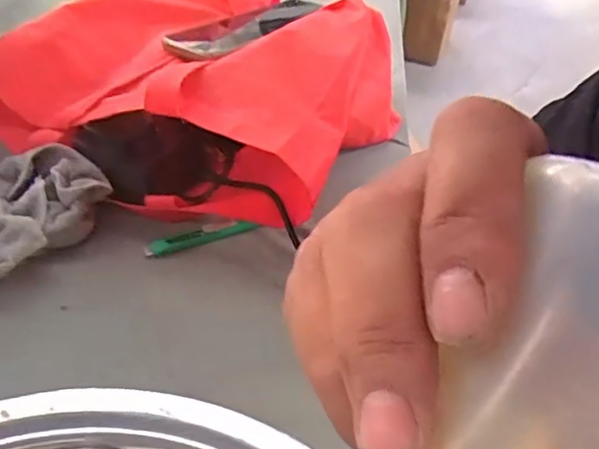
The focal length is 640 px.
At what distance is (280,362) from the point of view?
383 mm

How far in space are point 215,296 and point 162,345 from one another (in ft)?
0.178

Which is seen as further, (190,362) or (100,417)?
(190,362)

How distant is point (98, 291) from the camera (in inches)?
17.02

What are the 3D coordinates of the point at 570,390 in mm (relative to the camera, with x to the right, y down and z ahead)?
(50, 31, 116)

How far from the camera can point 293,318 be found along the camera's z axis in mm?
182

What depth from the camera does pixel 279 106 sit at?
44.9cm

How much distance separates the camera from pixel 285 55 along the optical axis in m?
0.485

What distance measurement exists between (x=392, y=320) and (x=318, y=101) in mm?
352

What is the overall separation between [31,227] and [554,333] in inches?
14.73

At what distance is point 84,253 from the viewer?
18.25 inches

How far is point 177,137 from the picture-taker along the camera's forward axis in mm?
487

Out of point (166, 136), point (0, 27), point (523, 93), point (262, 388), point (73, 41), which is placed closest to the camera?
point (262, 388)

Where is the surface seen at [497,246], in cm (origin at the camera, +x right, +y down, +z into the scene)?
(3.8, 0.4, 12.1)

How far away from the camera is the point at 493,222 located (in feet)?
0.401

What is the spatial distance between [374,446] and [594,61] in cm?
232.8

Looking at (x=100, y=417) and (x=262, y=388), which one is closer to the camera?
(x=100, y=417)

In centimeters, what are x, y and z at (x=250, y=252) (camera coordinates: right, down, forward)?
(-3.6, 2.1, 47.4)

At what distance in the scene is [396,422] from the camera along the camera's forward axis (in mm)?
123

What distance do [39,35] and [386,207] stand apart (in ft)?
1.625

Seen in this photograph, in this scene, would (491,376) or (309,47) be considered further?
(309,47)

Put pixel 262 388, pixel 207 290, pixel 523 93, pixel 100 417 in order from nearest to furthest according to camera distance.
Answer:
pixel 100 417 → pixel 262 388 → pixel 207 290 → pixel 523 93

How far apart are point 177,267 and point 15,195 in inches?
5.18
